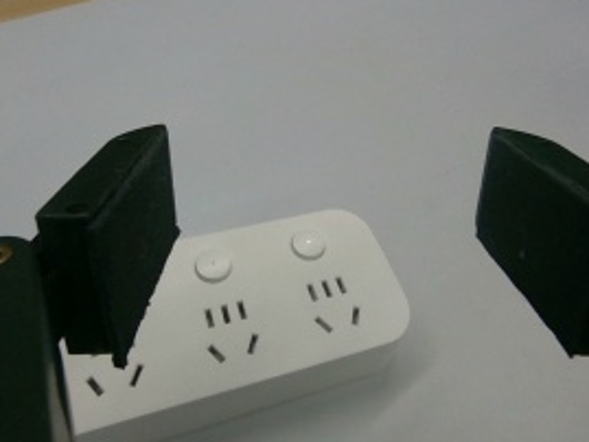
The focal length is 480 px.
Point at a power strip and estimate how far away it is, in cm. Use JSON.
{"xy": [274, 322], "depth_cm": 18.2}
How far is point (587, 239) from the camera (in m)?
0.08
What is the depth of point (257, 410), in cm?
18.8
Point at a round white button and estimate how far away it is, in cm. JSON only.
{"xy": [307, 243], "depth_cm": 20.6}
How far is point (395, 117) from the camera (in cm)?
32.4
